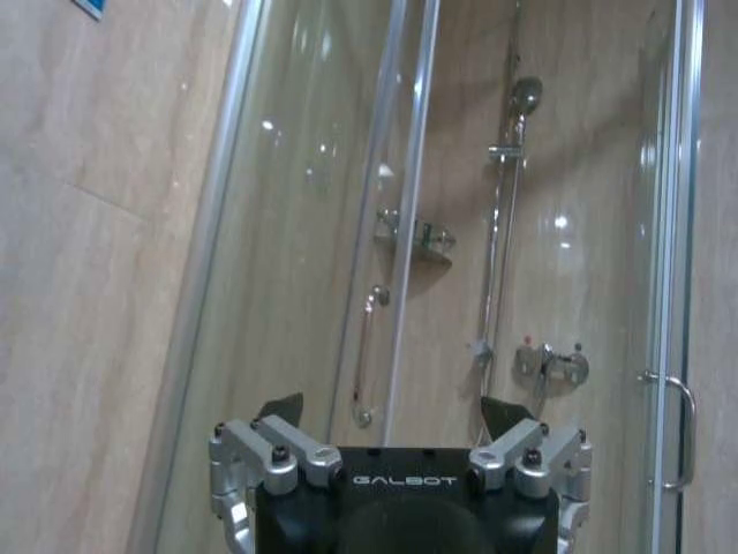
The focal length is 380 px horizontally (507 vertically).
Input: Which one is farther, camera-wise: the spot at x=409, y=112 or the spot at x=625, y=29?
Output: The spot at x=625, y=29.
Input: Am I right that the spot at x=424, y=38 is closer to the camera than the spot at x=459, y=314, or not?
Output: Yes.
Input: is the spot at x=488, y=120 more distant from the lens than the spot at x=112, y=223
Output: Yes.
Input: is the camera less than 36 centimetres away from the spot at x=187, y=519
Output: No.
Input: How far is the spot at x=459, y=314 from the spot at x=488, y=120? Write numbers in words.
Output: Forty-eight centimetres.
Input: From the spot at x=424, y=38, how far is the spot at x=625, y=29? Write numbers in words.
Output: Eighty-nine centimetres.
